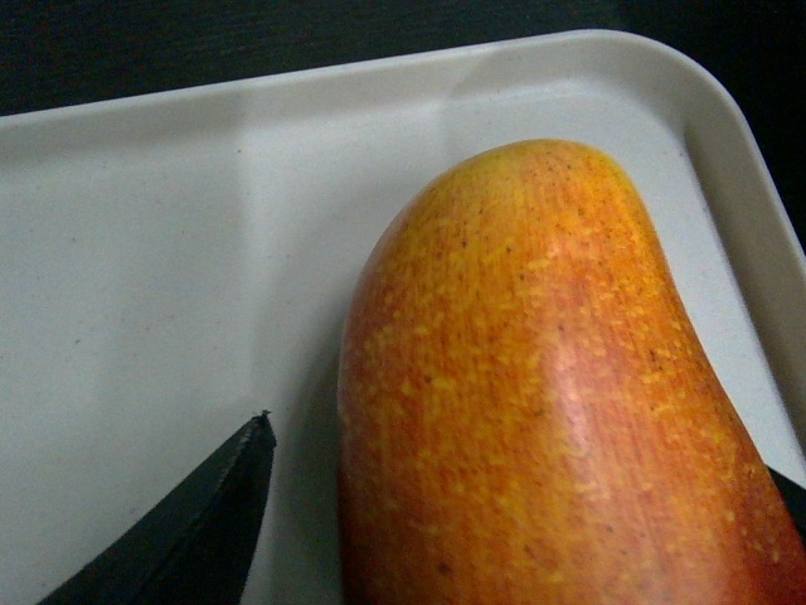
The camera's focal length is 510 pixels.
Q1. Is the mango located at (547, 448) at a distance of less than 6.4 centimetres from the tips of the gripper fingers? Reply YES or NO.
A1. YES

